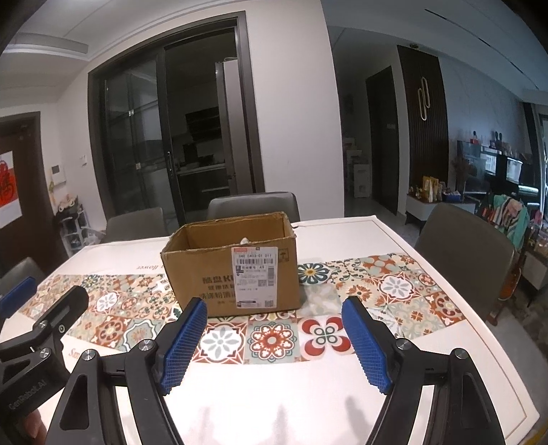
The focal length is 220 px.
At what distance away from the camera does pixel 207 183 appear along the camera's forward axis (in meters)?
3.458

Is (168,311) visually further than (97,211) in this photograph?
No

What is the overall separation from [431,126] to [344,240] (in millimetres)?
2499

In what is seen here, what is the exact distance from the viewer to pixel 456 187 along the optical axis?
6.787 feet

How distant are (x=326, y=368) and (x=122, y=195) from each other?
7.125 feet

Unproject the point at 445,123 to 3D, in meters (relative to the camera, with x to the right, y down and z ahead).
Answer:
(2.145, -1.311, 1.948)

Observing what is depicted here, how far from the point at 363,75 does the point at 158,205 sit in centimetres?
355.7

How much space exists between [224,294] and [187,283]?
0.068 meters

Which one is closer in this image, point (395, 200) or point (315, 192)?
point (315, 192)

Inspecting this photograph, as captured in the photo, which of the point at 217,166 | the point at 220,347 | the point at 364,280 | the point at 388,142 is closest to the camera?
the point at 220,347

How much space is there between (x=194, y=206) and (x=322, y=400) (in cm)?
365.6

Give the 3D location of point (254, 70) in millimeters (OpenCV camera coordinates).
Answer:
(-135, -1086, 1297)

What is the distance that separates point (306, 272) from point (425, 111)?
2.606 m

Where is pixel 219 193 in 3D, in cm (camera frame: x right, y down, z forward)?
(-87.2, -47.3, 349.0)

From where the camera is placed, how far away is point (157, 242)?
0.792 metres

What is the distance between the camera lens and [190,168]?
351.6 cm

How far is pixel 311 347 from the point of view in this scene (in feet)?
1.008

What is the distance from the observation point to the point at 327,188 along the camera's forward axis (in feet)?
5.236

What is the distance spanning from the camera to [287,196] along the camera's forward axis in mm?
842

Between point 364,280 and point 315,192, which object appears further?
point 315,192

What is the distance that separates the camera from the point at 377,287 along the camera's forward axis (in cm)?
42.3

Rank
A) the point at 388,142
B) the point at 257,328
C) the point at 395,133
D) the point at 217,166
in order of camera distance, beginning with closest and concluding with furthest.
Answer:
the point at 257,328 < the point at 395,133 < the point at 388,142 < the point at 217,166

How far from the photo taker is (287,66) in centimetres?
128.3
